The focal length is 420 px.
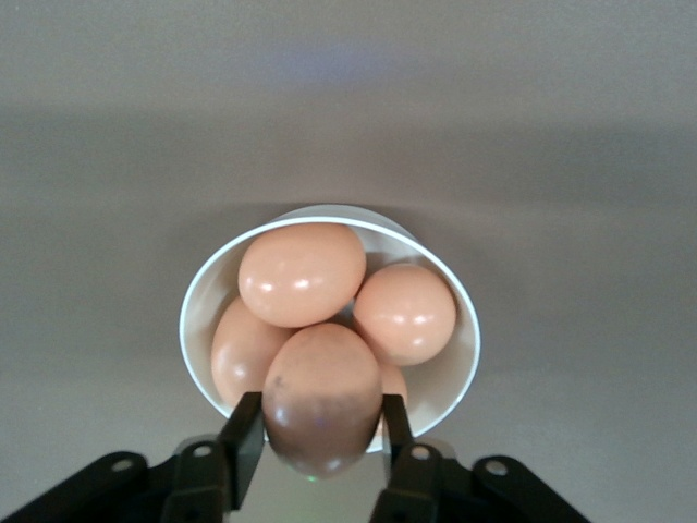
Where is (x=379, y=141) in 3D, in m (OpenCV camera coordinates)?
(0.012, -0.050, 0.174)

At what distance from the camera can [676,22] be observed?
0.151 meters

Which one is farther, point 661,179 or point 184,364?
point 184,364

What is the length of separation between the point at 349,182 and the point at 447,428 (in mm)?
160

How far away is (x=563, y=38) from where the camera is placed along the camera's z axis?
0.507ft

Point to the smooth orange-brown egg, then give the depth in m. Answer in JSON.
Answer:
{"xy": [323, 400], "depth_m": 0.133}

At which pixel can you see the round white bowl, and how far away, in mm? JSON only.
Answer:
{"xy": [457, 376], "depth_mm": 177}

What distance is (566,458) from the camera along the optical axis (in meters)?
0.257

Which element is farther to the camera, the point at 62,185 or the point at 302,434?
the point at 62,185

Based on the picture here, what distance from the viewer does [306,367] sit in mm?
139

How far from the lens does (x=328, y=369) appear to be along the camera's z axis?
0.453 ft

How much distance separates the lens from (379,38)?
6.18 inches

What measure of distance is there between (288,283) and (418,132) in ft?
0.269

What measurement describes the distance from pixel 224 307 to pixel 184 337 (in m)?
0.023

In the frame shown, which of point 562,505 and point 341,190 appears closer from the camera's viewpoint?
point 562,505

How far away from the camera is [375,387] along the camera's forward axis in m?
0.145

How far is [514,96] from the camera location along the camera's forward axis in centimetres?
16.4

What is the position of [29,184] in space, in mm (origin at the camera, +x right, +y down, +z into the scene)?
(-145, -36, 189)

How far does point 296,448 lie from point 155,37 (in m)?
0.158
